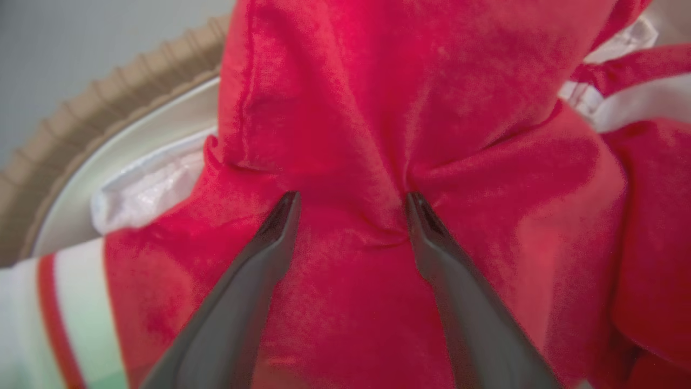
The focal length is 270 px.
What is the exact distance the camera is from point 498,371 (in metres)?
0.052
